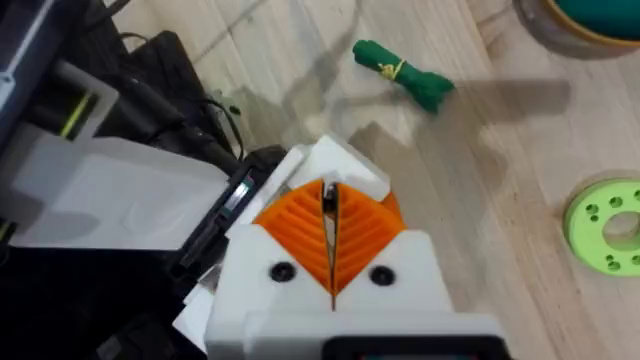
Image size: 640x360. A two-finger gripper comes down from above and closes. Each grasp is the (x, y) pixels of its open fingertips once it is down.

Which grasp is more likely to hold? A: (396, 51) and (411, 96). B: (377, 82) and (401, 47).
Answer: B

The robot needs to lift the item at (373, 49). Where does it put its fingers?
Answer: [[388, 93], [414, 52]]

